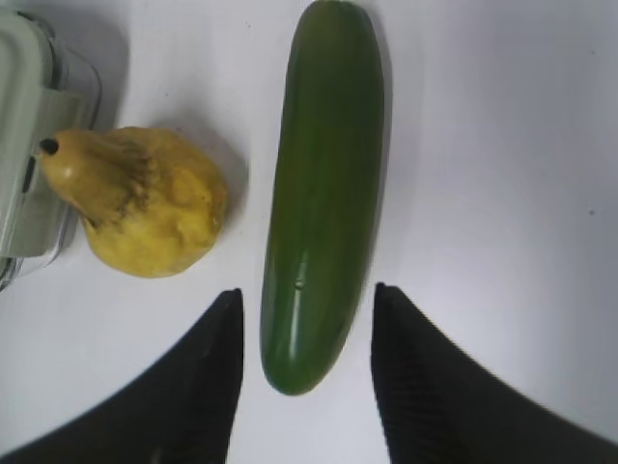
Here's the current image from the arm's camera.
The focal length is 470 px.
(1) How far is the lumpy pear at 146,198 from where the picture was taken, in inches? Leave out the unit.
Solution: 7.9
(2) Compute the depth of point 76,167 in camera coordinates. (in inches) Leave out the unit.
Solution: 7.1
(3) From the camera, how far is point 552,207, in inches? Leave out the unit.
Solution: 8.1
(4) Less than 7 inches from the camera: is that where point 240,428 is?
Solution: No
(5) How far off is point 151,275 from whoever took this picture, in inches? Leave out the unit.
Solution: 8.7
(6) If I'm looking through this camera, how far away is point 359,178, in inches? Leave out the unit.
Solution: 8.1
(7) I'd like the distance from the camera to point 289,272. (in inches) Leave out the unit.
Solution: 8.1
(8) I want to know how far point 585,265 is from the camera. (in inches) Leave out the unit.
Solution: 7.9
